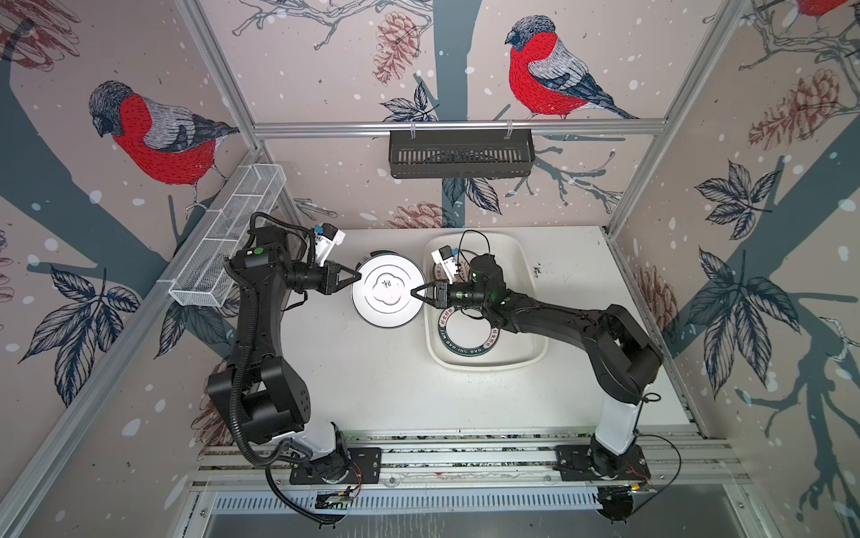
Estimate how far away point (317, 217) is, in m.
1.235
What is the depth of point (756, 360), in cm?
68.8
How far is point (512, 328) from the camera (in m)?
0.675
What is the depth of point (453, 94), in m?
0.909
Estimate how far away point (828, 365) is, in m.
0.556
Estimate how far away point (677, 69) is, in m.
0.846
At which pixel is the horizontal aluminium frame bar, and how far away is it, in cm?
(262, 129), 94.1 cm
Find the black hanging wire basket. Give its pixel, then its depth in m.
(412, 156), 0.955 m
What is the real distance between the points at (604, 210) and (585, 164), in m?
0.239
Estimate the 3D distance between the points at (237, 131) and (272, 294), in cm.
64.4
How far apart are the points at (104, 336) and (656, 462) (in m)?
1.150
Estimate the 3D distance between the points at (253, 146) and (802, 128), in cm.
126.1
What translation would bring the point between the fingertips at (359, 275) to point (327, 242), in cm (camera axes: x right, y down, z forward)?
-5.3, -7.4, -6.8
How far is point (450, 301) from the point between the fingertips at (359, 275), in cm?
22.4
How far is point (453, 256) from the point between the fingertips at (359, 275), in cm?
22.9
